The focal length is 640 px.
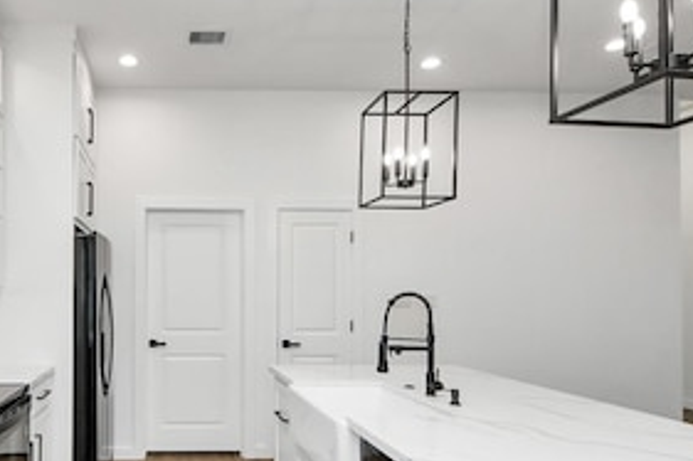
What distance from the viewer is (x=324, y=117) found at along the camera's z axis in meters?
5.24

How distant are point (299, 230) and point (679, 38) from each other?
269 cm

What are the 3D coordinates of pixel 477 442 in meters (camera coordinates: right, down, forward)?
(0.34, 0.59, 1.87)

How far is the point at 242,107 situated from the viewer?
5026mm

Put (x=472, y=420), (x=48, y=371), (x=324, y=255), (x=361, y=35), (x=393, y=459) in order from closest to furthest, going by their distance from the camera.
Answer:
(x=393, y=459), (x=472, y=420), (x=48, y=371), (x=361, y=35), (x=324, y=255)

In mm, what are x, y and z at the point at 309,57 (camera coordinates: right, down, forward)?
(-295, -1148, 4466)

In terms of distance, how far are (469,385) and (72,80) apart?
2714 mm

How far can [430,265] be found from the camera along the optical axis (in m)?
5.39

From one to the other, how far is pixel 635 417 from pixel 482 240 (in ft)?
10.7

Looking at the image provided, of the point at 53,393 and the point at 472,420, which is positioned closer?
the point at 472,420

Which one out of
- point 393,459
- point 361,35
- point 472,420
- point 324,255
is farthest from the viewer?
point 324,255

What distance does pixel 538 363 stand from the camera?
563cm

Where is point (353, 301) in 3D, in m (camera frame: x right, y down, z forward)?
(0.01, 0.57, 5.13)

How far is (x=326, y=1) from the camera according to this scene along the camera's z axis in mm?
3655

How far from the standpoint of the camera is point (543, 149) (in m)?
5.80

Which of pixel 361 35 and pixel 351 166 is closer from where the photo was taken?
pixel 361 35

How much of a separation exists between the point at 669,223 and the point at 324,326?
117 inches

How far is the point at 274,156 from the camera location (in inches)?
200

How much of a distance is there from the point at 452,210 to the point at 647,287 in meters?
1.74

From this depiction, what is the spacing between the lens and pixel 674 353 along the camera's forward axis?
19.5 feet

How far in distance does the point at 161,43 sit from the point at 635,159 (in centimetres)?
401

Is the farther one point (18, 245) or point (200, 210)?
point (200, 210)

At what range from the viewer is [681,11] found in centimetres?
451
